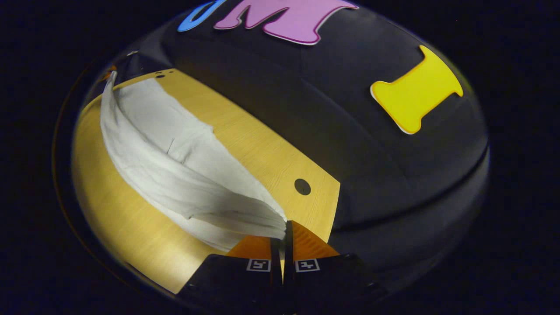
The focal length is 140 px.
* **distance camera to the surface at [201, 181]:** 24.1 centimeters
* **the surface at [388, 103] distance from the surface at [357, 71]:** 12.3 centimeters
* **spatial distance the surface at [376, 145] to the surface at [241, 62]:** 53.2 centimeters
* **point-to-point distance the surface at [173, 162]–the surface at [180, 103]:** 27.5 centimeters
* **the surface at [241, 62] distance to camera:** 33.9 centimeters
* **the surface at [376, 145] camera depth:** 36.3 centimeters
